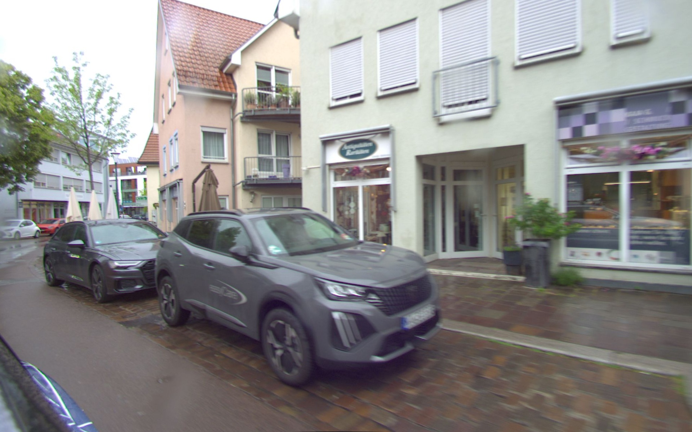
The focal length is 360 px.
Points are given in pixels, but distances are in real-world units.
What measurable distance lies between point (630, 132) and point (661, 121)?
1.25 feet

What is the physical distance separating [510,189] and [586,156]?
3726 millimetres

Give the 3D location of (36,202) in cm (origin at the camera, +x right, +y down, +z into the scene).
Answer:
(-3026, -118, 3582)

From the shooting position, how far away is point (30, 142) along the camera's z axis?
21934 millimetres

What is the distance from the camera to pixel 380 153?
26.0ft

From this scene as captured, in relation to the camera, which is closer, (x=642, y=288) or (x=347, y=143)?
(x=642, y=288)

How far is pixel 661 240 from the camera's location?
17.9 ft

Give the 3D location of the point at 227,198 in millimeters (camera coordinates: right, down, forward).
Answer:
(-4822, -693, 15364)

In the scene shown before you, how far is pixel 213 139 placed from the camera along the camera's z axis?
50.5 ft

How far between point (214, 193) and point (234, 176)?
270 cm

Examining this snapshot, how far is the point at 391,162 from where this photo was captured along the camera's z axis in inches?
300

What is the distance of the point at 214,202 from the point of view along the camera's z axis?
12.8 metres

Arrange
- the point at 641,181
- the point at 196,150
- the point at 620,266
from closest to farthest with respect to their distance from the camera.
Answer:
the point at 620,266 < the point at 641,181 < the point at 196,150

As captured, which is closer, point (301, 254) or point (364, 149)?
point (301, 254)

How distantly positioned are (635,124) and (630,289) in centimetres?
245

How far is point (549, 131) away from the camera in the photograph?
6.08m

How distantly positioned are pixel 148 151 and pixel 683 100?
3367cm

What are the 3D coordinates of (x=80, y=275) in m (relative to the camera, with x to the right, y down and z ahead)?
(-5.10, 1.15, 7.04)

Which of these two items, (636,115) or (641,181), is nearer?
(636,115)

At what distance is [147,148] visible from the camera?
31.0 metres

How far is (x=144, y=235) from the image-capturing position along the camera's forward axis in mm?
8824

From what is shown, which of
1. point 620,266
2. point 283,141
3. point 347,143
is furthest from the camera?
point 283,141

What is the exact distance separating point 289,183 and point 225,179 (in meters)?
2.88
